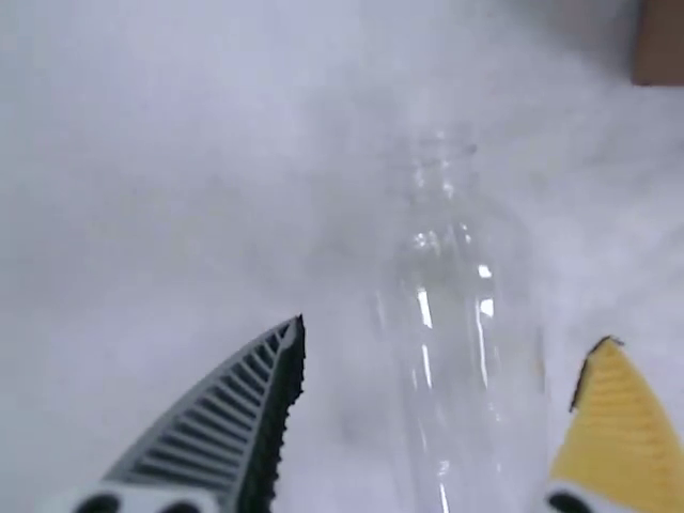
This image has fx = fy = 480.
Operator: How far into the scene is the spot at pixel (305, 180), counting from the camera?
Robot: 13.0 cm.
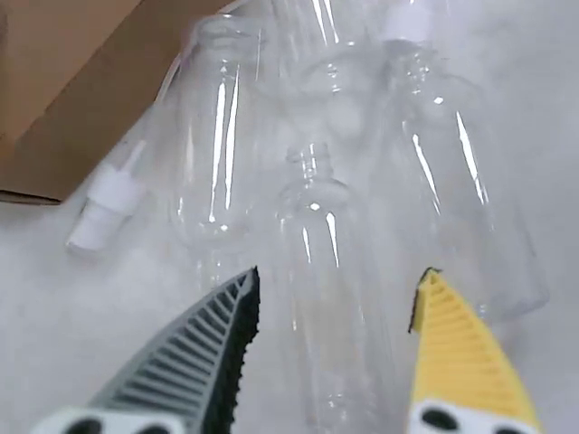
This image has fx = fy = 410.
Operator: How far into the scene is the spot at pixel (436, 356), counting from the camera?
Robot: 9.2 cm.
